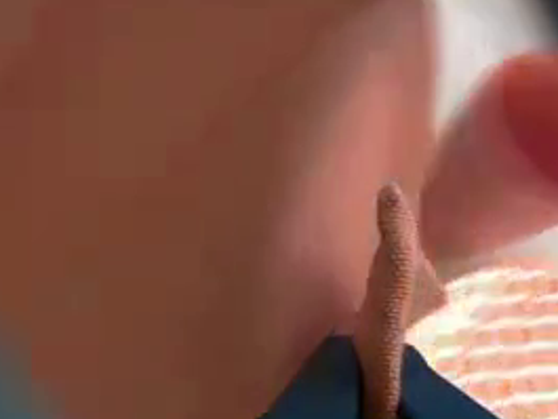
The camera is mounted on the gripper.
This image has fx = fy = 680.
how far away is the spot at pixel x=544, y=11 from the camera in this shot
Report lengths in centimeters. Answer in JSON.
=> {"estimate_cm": 45.9}
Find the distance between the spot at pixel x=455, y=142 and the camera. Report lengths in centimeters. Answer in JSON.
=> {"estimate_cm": 31.7}
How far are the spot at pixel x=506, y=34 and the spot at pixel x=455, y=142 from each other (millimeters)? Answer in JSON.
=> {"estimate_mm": 163}
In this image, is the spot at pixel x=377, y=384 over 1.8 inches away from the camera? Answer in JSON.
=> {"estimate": true}
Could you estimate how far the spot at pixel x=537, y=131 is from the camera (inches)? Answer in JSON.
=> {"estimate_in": 12.3}
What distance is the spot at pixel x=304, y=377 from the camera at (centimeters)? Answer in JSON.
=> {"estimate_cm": 8.7}
